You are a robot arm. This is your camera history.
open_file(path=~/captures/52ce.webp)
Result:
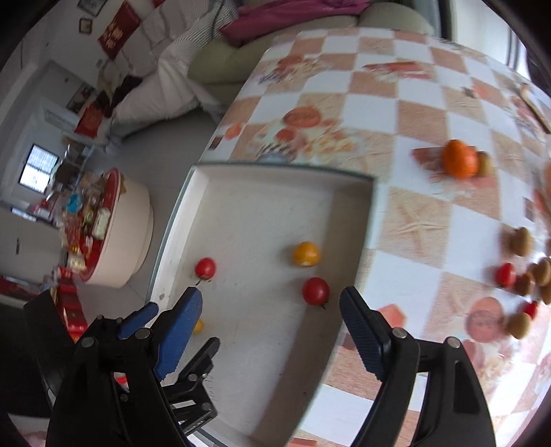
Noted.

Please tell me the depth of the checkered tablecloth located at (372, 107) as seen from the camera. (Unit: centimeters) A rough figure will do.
Somewhere near 20 cm.
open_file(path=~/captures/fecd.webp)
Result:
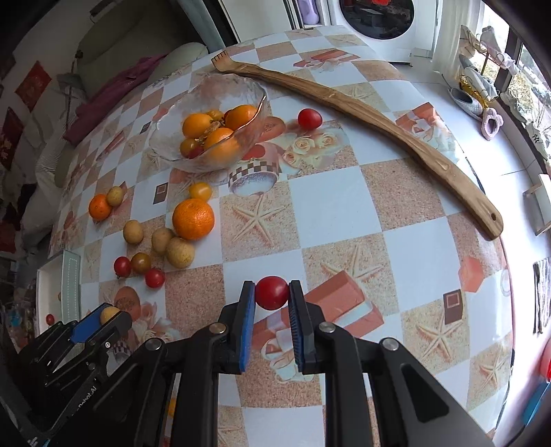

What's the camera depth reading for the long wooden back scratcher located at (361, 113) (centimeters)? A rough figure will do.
The depth is 17 cm.
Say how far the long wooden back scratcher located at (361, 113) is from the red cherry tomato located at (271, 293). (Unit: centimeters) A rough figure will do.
19 cm
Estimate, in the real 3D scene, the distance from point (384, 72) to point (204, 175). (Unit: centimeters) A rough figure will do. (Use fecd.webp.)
Looks like 28 cm.
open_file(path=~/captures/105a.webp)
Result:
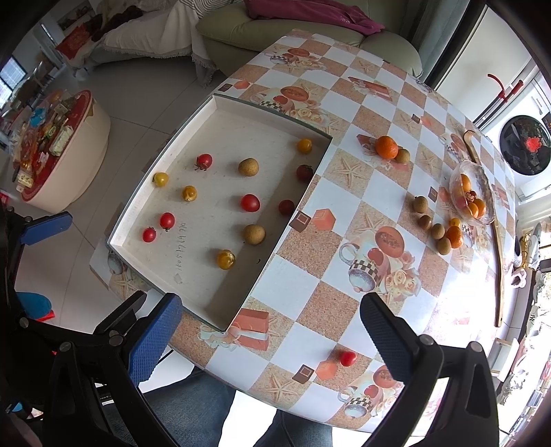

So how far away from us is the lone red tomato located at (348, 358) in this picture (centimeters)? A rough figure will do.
Approximately 22 cm.
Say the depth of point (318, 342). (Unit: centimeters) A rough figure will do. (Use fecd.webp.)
I'd say 7 cm.
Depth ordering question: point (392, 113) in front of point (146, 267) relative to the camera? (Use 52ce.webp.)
Yes
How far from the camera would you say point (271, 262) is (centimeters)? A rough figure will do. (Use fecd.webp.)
Around 16 cm.
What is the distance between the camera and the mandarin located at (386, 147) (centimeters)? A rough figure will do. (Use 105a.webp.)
About 27 cm.
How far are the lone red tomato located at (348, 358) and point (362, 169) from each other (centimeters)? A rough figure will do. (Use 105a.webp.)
It comes to 27 cm.
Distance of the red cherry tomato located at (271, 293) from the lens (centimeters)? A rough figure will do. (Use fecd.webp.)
The depth is 12 cm.
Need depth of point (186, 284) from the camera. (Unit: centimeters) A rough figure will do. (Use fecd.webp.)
Maybe 18 cm.
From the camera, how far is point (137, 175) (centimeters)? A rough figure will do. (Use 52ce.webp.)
Maybe 157 cm.
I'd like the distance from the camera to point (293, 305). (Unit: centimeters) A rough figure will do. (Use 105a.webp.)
Roughly 26 cm from the viewpoint.
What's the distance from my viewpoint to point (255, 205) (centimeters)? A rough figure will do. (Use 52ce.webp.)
Estimated at 22 cm.
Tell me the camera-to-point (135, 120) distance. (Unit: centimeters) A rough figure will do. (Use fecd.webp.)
It's 32 cm away.
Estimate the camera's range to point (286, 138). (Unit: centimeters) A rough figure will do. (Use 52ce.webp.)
Its depth is about 24 cm.
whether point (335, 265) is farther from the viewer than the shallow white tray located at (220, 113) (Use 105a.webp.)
No
